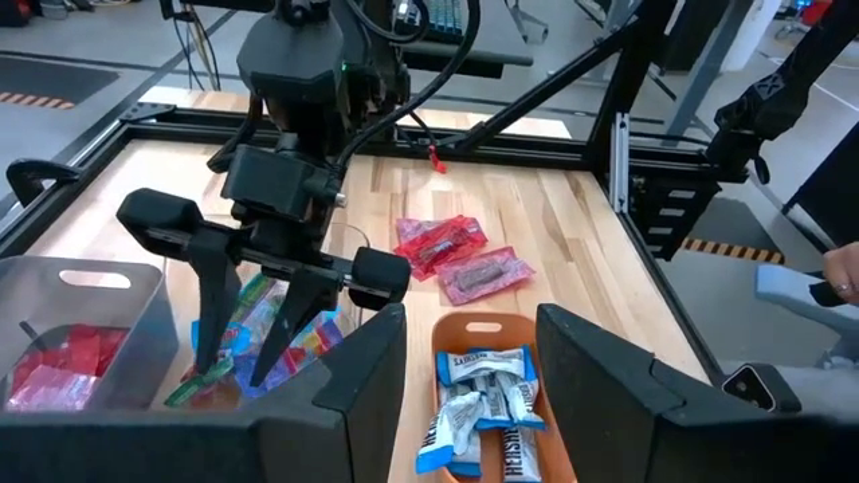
Is the red candy packet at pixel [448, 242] past the 900 millimetres mark from the gripper's fingertips when measured in a straight line?
A. No
B. Yes
A.

Which direction on screen, down or up, brings the red candy packet to the orange tray at pixel [466, 330]?
A. down
B. up
A.

